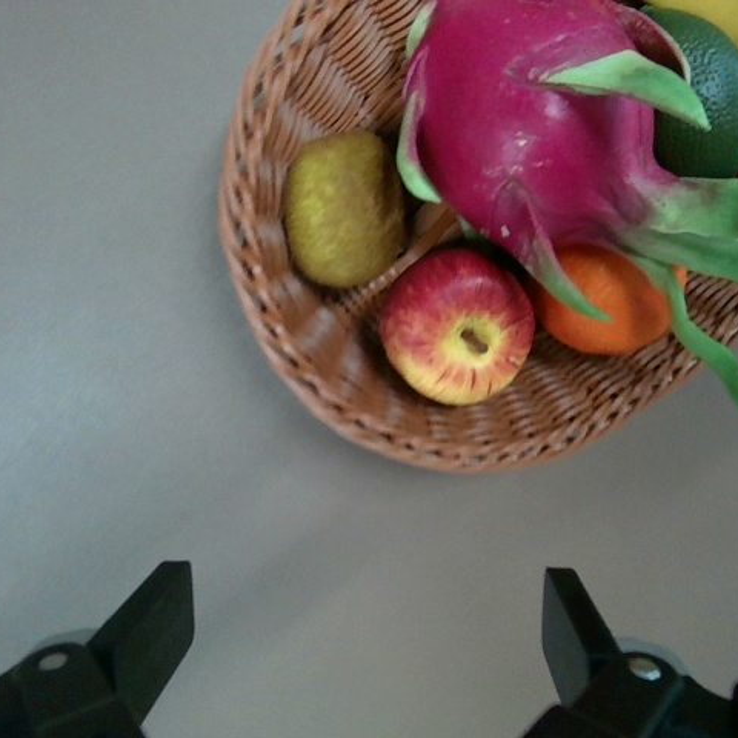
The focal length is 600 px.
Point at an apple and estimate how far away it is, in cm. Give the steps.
Location: (458, 326)
Edges: (403, 274), (511, 381)
Size in the image = sqrt((511 - 403)^2 + (381 - 274)^2) = 152 px
Real size ≈ 7.0 cm
Distance from the camera = focal length * real size / size in the image = 600 * 7.0 / 152 = 27.6 cm
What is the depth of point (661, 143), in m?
0.271
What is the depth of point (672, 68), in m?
0.248
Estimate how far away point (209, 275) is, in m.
0.318
